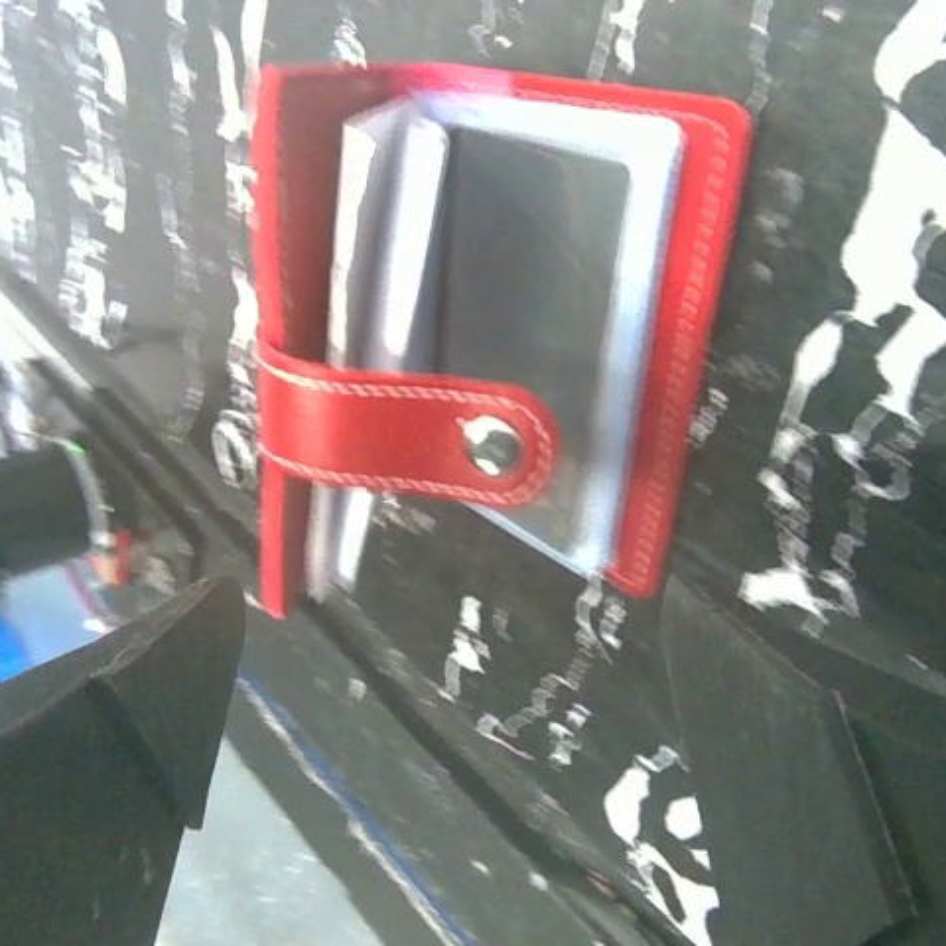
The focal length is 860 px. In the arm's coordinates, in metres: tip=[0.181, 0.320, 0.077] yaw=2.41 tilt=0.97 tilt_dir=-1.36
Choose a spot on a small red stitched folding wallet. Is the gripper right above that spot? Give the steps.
Small red stitched folding wallet: at (499, 205)
Going straight down, the gripper lands at: (646, 511)
Gap right in the image ≈ -0.036 m
Gap up in the image ≈ 0.061 m
Image right, in the arm's axes = (cos(yaw), sin(yaw)) = (cos(2.41), sin(2.41)) = (-0.744, 0.668)
Image up, in the arm's axes = (-sin(yaw), cos(yaw)) = (-0.668, -0.744)
Move = gap right × image right + gap up × image up = -0.036 × (-0.744, 0.668) + 0.061 × (-0.668, -0.744) = (-0.014, -0.069) m
Target = tip + move = (0.181, 0.320) + (-0.014, -0.069) = (0.167, 0.251) m
Length of the move = √((-0.014)² + (-0.069)²) = 0.070 m
Lined up (within 0.02 m)? 0.070 ≥ 0.02, so no
